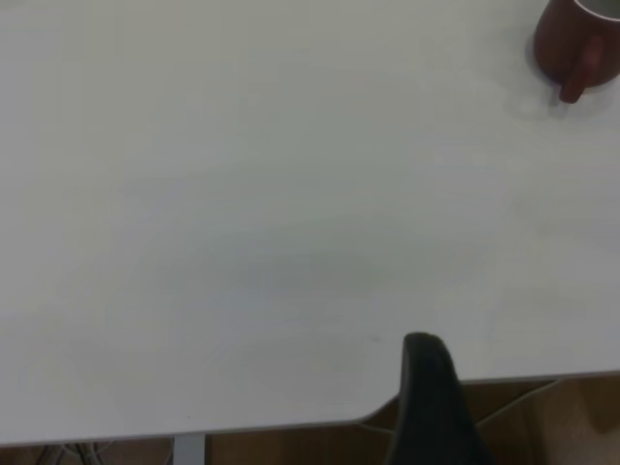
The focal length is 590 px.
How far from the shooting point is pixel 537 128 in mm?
552

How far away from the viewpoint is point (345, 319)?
47.2cm

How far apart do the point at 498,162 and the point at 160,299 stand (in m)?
0.318

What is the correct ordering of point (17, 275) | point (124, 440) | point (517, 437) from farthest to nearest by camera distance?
point (517, 437)
point (17, 275)
point (124, 440)

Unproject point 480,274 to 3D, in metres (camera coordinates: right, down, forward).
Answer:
(0.134, 0.029, 0.488)

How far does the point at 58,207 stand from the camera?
20.33 inches

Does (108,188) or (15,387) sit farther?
(108,188)

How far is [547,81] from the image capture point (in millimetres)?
575

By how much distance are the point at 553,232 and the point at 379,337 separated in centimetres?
17.7

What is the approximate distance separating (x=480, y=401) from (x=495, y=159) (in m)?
0.842

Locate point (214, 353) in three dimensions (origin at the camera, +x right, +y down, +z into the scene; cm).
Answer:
(-7.9, 8.8, 46.1)

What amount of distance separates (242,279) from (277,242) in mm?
43

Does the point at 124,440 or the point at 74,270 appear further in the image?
the point at 74,270

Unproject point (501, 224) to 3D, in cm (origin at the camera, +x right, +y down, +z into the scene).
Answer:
(15.7, -1.3, 50.8)

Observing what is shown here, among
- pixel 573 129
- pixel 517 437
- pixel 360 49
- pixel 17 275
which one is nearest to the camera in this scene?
pixel 17 275

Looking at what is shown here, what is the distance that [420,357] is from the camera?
0.112 meters

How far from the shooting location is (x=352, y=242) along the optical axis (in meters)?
0.501

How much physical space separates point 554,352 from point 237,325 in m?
0.246

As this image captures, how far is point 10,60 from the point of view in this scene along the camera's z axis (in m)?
0.588

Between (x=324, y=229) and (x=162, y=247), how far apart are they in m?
0.137

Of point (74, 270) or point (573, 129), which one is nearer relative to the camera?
point (74, 270)

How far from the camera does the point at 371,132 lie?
0.551m

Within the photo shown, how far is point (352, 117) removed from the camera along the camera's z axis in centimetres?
55.8
